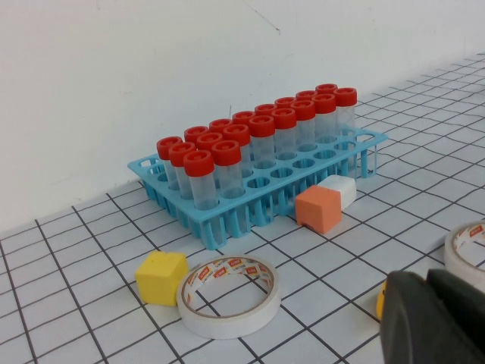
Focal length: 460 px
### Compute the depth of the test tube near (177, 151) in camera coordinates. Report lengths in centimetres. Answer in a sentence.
Relative to the camera, the test tube near (177, 151) sits at a depth of 47.8 centimetres.

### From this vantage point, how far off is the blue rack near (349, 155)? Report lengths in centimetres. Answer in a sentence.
Seen from the camera, the blue rack near (349, 155) lies at a depth of 54.7 centimetres.

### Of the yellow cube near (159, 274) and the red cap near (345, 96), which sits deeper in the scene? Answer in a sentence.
Of the yellow cube near (159, 274) and the red cap near (345, 96), the one with the larger depth is the red cap.

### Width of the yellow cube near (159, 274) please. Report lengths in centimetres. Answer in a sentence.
The yellow cube near (159, 274) is roughly 4.1 centimetres across.

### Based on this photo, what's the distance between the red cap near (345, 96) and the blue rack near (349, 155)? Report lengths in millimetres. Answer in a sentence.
Measured point to point, the red cap near (345, 96) and the blue rack near (349, 155) are 76 millimetres apart.

